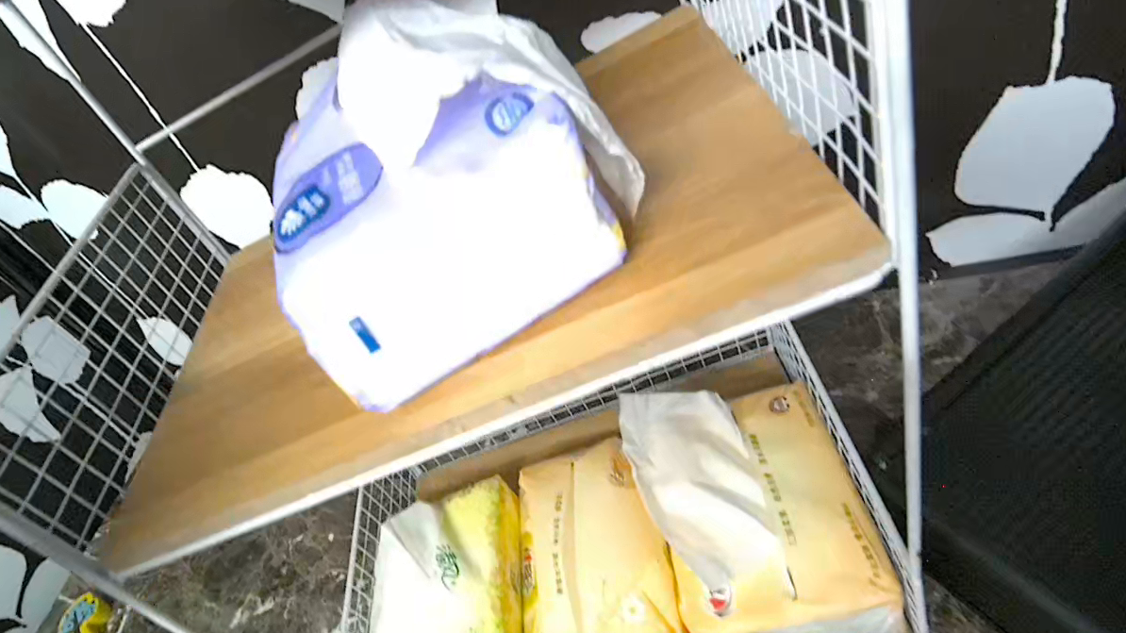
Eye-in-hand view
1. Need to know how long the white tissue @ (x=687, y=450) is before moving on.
Around 10.5 centimetres.
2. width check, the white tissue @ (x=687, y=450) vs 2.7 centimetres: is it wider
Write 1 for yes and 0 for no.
1
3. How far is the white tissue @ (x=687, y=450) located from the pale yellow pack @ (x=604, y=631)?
Around 10.0 centimetres.
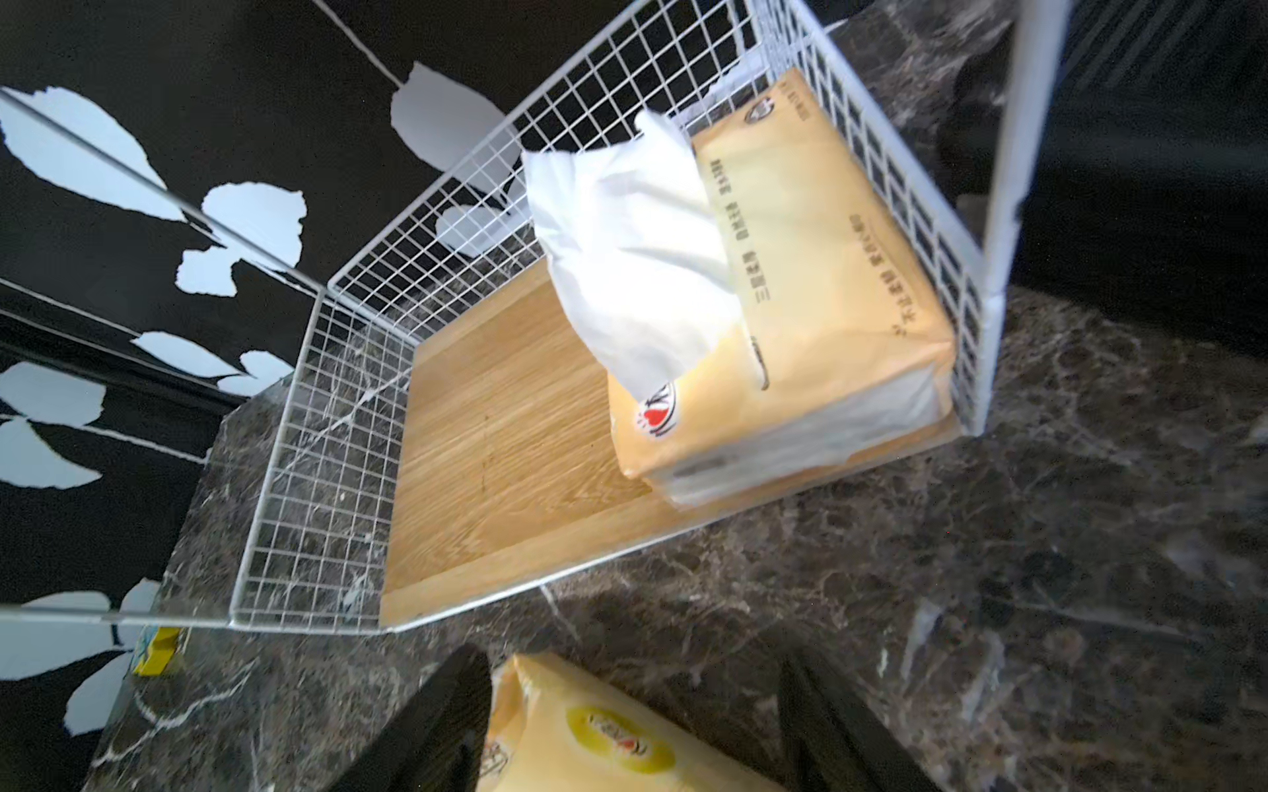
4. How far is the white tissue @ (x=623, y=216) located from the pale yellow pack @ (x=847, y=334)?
Around 8.8 centimetres.
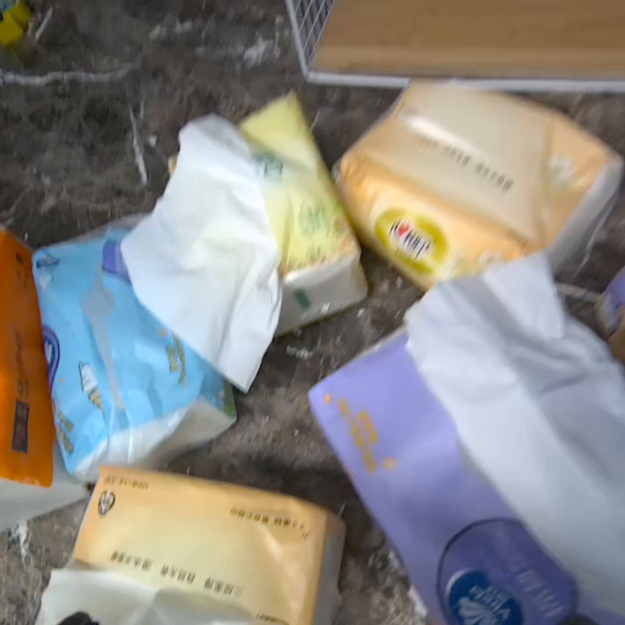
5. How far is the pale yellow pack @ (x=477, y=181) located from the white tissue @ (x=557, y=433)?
Around 13.1 centimetres.
